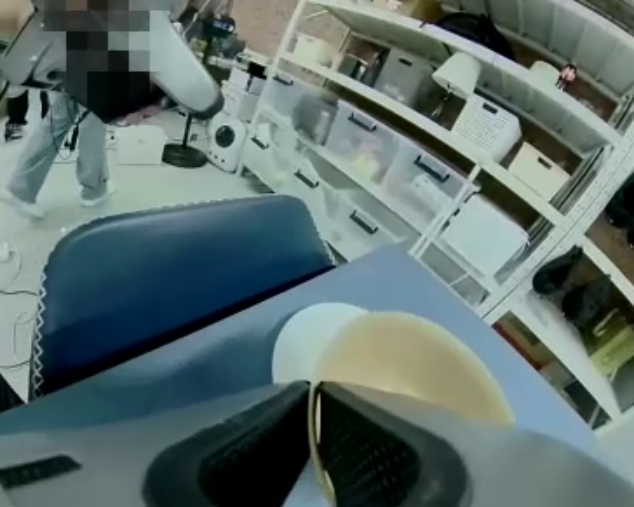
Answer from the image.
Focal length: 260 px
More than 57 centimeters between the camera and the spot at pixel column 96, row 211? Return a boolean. true
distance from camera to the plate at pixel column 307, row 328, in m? Roughly 0.214 meters from the viewpoint.
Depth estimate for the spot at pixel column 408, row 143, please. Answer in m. I'd estimate 1.119 meters.
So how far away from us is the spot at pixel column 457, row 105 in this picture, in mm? The spot at pixel column 457, row 105 sits about 1276 millimeters away.
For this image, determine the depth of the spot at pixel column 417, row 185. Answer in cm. Depth: 115.5 centimeters.
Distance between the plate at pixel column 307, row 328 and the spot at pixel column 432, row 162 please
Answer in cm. It's about 108.7 centimeters.
